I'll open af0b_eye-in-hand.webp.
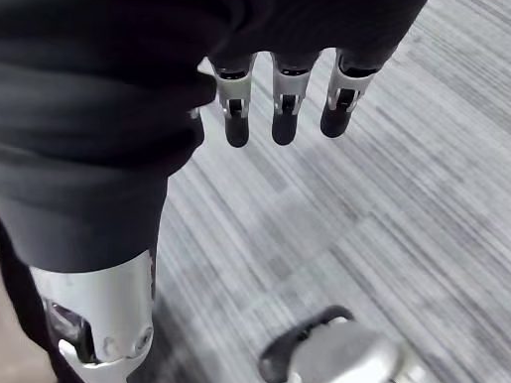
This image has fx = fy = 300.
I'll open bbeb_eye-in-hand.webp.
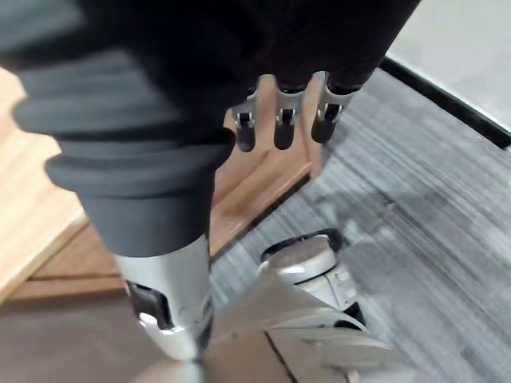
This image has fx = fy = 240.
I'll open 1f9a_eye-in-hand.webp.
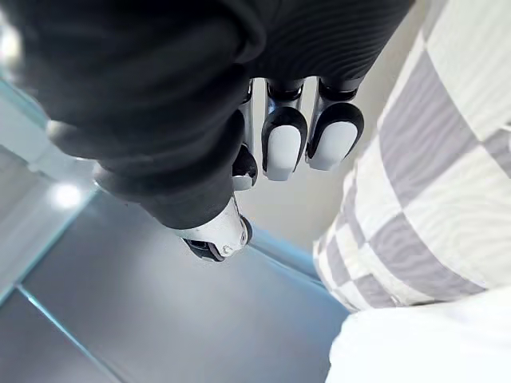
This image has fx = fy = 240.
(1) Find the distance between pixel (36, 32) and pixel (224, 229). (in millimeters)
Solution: 93
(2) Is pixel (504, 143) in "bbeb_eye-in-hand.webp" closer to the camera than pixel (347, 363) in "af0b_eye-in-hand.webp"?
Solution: No.
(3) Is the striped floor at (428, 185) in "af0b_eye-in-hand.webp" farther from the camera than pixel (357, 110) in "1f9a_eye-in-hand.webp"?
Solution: Yes.
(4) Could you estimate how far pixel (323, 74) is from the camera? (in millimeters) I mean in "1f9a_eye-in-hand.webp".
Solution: 78
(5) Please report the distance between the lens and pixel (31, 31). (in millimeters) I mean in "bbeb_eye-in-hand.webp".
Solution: 34
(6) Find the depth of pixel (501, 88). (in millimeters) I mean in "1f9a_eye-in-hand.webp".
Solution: 108
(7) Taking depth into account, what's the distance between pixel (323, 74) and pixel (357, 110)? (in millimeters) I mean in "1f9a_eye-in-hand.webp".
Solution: 40
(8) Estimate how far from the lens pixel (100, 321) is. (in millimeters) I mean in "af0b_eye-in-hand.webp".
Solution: 65
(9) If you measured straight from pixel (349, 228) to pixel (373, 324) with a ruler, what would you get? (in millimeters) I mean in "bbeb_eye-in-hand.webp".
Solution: 243
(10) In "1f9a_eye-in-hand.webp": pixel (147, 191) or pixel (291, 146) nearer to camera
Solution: pixel (147, 191)
